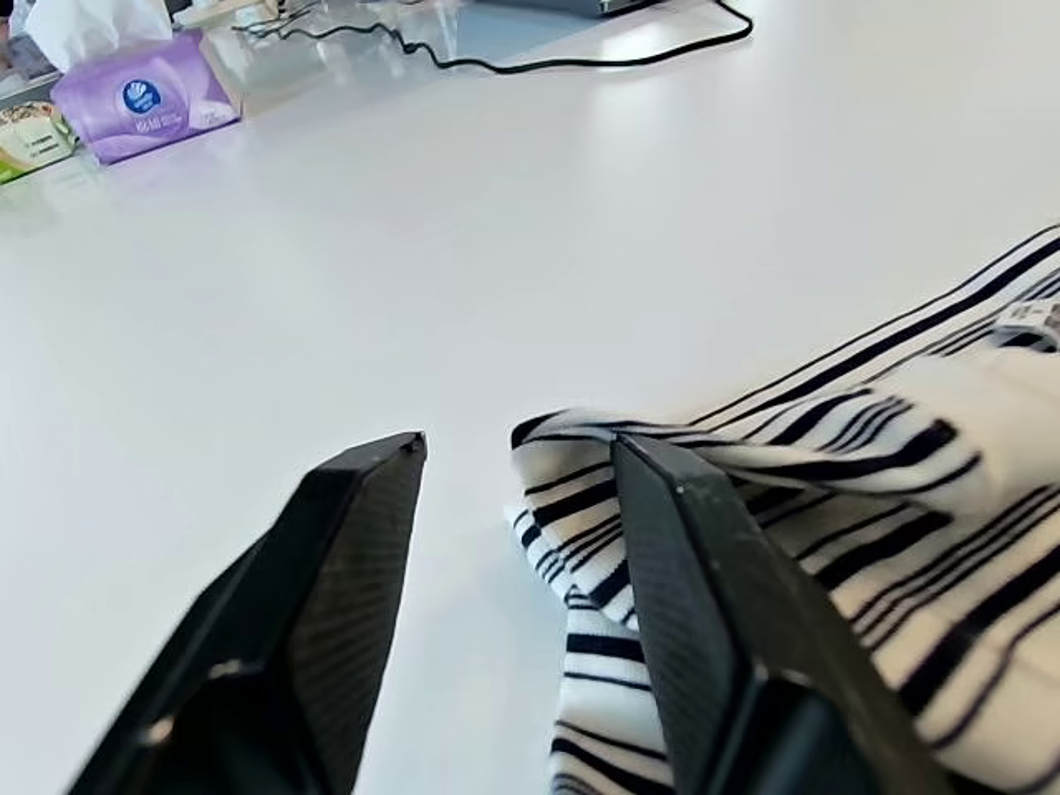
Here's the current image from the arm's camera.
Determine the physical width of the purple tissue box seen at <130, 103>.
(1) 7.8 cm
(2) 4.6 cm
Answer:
(1)
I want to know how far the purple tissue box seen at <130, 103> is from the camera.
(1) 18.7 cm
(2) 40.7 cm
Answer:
(2)
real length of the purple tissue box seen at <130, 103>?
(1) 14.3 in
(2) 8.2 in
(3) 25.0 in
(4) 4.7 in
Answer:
(4)
